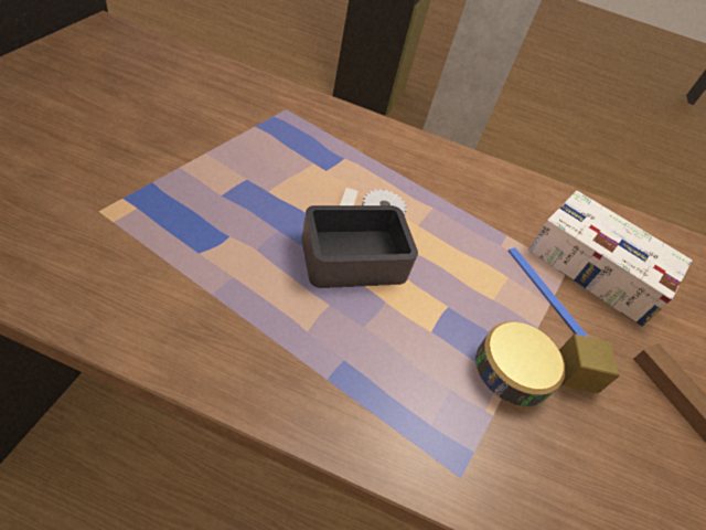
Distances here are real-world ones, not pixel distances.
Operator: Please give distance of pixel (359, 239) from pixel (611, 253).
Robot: 0.308m
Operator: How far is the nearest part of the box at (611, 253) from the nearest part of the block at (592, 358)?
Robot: 0.102m
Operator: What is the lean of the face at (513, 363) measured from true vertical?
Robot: 90°
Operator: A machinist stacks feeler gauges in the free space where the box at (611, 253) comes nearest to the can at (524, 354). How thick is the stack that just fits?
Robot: 0.142m
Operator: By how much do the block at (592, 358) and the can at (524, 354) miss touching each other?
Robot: 0.012m
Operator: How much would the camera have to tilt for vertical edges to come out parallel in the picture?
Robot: 47°
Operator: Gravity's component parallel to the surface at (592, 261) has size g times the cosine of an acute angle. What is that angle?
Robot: 0°
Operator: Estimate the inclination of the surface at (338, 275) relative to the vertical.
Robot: 0°
